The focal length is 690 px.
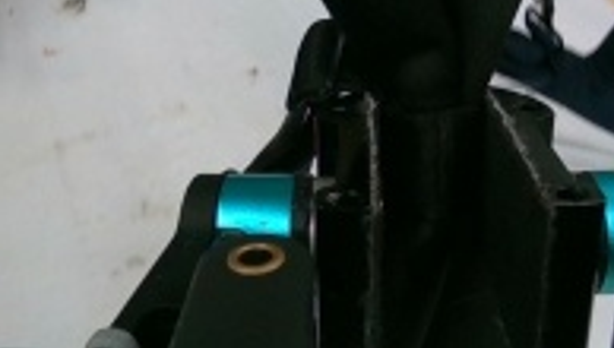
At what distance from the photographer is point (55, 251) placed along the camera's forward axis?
1.127ft

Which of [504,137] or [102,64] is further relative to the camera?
[102,64]

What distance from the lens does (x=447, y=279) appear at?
0.335 feet

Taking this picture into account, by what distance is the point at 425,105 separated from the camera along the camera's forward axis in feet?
0.315

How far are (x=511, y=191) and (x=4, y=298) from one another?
295 mm

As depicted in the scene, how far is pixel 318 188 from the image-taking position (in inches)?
3.37

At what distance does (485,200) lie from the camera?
9.8 cm

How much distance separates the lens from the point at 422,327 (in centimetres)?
10.0

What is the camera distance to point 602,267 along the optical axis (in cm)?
7.7

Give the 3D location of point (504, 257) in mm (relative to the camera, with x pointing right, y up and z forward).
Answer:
(26, -11, 91)

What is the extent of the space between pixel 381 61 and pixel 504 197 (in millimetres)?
25

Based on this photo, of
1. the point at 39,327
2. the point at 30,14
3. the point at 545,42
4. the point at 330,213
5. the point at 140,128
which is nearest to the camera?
the point at 330,213

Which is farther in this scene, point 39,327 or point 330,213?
point 39,327

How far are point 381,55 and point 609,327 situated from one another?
0.798 feet

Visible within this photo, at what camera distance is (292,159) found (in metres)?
0.106

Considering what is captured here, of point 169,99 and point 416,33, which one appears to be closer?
point 416,33

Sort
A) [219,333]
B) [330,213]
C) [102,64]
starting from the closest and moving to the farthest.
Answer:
[219,333] < [330,213] < [102,64]

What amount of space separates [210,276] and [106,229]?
29.7 cm

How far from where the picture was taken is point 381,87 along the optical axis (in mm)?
97

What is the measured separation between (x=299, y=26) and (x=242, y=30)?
3.8 cm

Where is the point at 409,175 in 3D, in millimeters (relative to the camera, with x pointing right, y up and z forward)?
(15, 0, 96)

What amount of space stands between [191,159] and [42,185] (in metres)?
0.077

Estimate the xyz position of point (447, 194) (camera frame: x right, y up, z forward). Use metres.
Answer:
(0.020, -0.003, 0.097)
